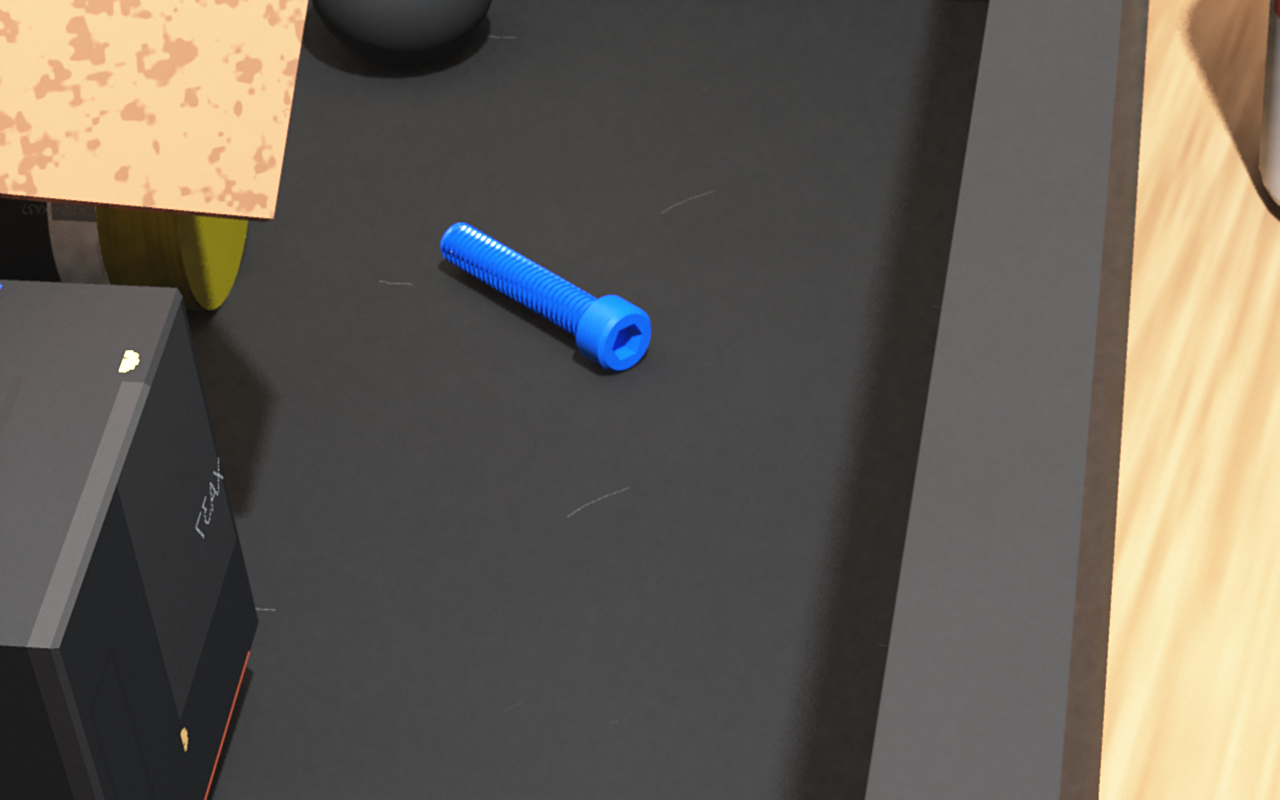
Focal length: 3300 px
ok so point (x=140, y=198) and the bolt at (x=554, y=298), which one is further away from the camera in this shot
The bolt at (x=554, y=298).
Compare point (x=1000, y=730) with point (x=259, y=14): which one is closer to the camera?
Point (x=1000, y=730).
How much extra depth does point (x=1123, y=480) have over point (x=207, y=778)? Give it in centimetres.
Around 7.8 centimetres.
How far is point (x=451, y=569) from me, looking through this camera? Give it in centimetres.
Around 53.9 centimetres.
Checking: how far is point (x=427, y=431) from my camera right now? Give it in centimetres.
Around 57.4 centimetres.
